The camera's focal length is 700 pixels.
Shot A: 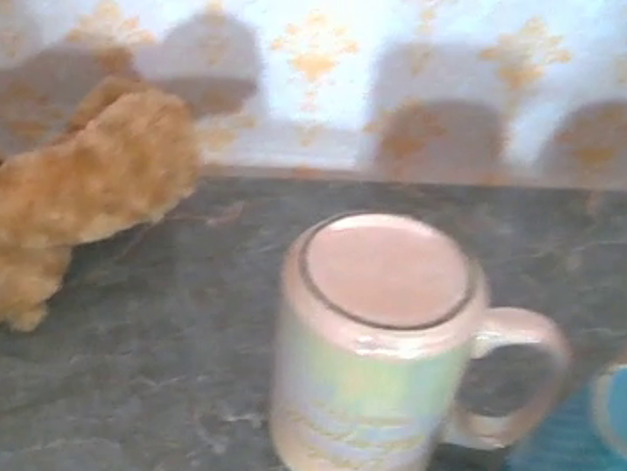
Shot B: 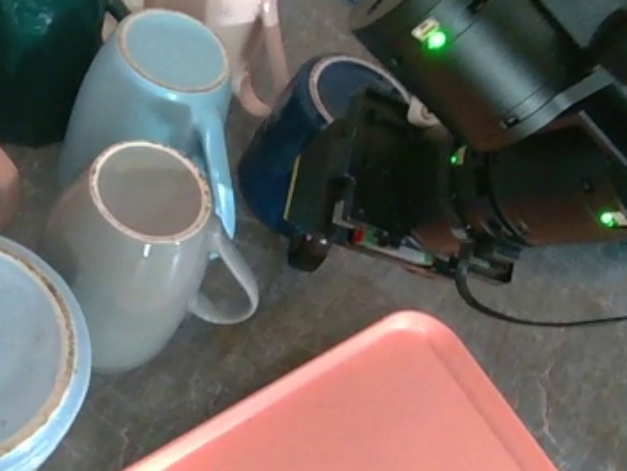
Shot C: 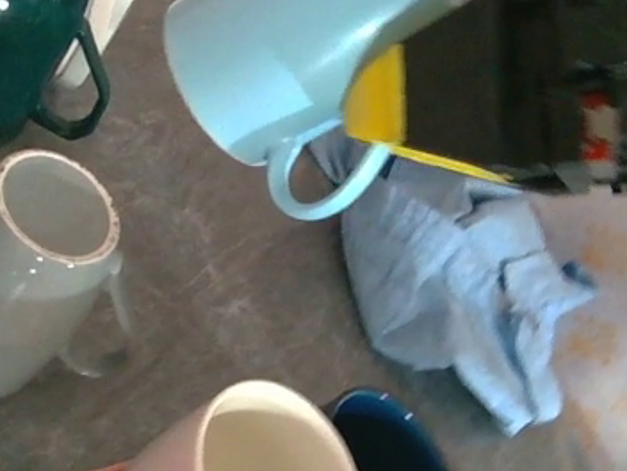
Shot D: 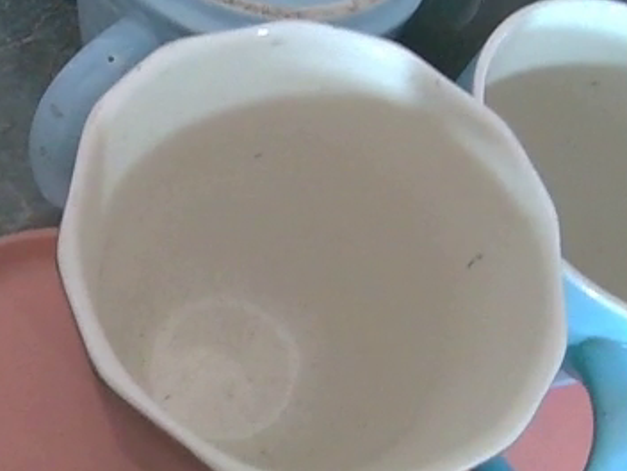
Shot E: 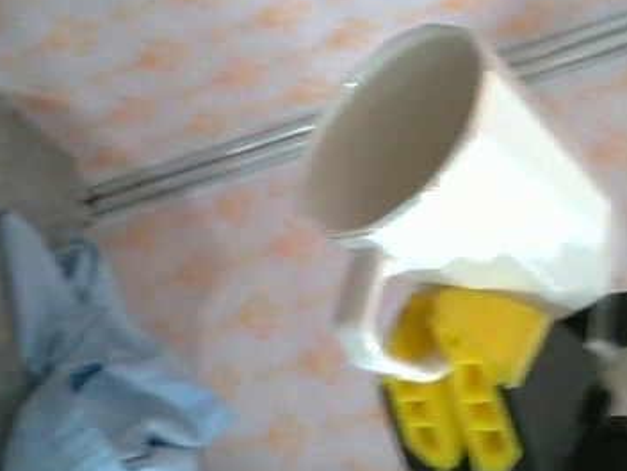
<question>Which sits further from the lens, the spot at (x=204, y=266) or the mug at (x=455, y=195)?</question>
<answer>The spot at (x=204, y=266)</answer>
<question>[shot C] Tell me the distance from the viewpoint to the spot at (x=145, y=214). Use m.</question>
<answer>Approx. 0.440 m</answer>
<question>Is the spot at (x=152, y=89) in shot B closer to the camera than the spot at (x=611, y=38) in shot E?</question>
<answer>Yes</answer>
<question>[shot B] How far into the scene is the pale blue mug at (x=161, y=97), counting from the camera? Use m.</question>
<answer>Approx. 0.318 m</answer>
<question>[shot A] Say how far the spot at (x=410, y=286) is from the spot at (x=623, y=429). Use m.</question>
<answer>Approx. 0.091 m</answer>
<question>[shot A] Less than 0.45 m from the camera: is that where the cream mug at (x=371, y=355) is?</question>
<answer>Yes</answer>
